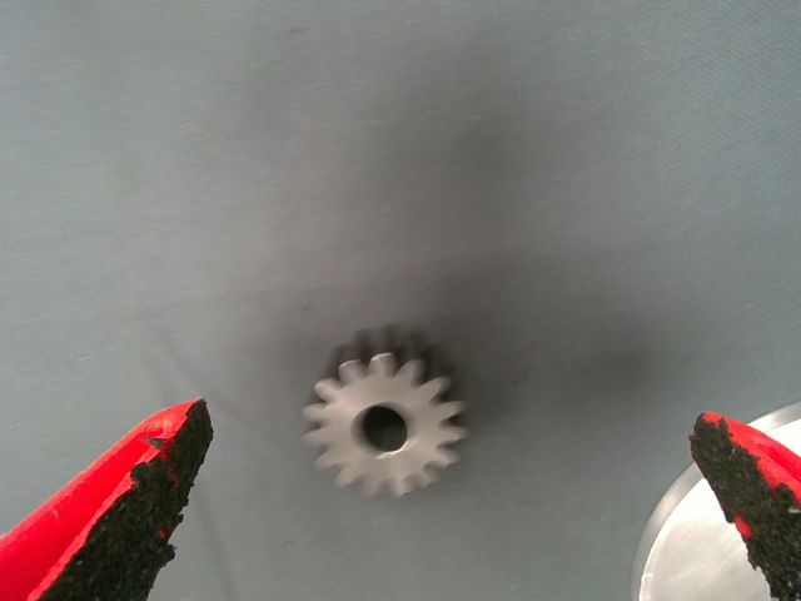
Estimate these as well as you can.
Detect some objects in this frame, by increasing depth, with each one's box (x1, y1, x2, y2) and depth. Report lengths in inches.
- metal gear: [304, 352, 467, 497], 5.2 in
- round white metal plate: [632, 403, 801, 601], 6.6 in

